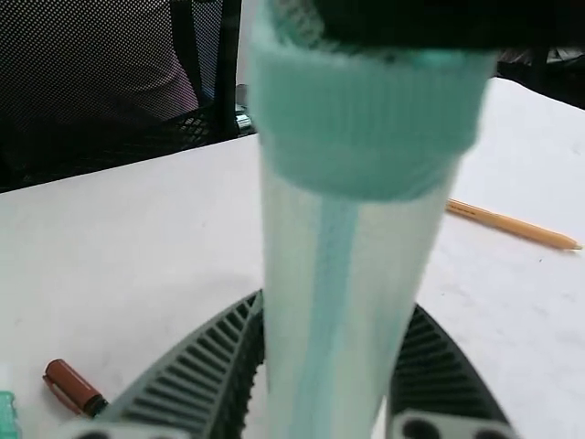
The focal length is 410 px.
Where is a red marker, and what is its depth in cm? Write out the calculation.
Position in the image: (73, 386)
Opposite edges: (61, 401), (83, 378)
Size in the image = √((83 - 61)² + (401 - 378)²) = 32 px
Real size ≈ 1.7 cm
Depth = focal length × real size / size in the image = 410 × 1.7 / 32 = 21.8 cm
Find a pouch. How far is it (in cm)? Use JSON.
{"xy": [351, 274], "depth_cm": 8.2}
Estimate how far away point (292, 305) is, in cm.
9.1
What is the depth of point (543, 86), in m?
1.71
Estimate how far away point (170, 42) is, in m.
0.62
